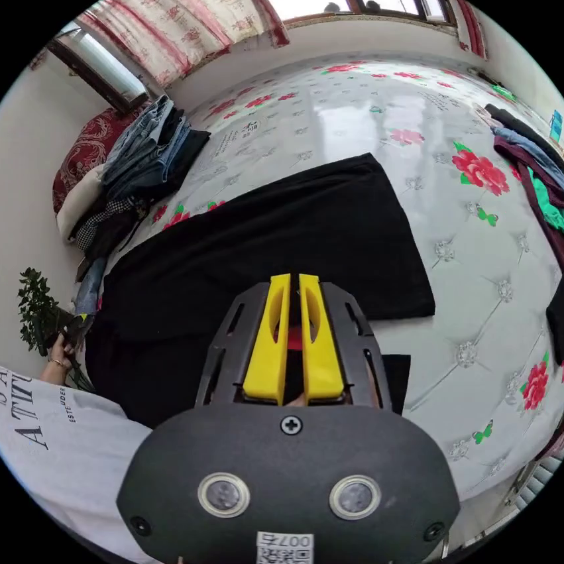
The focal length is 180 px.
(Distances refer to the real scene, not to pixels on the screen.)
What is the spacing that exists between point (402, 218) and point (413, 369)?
0.271 m

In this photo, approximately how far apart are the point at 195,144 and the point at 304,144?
0.632 meters

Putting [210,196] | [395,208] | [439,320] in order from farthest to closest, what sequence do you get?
[210,196] > [395,208] > [439,320]

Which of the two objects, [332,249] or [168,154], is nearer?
[332,249]

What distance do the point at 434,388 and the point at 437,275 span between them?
7.23 inches

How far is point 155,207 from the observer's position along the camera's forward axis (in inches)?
29.72

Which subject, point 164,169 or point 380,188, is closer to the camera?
point 380,188

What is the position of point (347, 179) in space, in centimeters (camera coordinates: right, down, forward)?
(15.3, -23.9, 37.7)

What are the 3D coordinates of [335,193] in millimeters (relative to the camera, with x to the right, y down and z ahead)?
(119, -197, 374)

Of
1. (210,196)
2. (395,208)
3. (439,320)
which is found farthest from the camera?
(210,196)

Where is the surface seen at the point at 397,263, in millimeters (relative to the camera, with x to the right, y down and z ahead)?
(197, -31, 280)

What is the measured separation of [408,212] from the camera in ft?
0.992

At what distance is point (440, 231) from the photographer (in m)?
0.266

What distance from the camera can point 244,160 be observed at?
0.575m

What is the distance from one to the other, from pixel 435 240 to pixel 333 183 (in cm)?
25.4

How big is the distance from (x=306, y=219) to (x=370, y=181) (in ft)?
0.587

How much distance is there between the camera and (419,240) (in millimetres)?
278

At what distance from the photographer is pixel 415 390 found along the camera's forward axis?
209 millimetres

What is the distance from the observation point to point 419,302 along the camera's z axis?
0.812ft

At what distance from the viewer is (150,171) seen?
0.587 m

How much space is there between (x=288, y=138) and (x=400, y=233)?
20.22 inches

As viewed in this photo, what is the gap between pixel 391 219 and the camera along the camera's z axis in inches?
12.17

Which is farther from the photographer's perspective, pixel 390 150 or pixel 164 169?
pixel 164 169
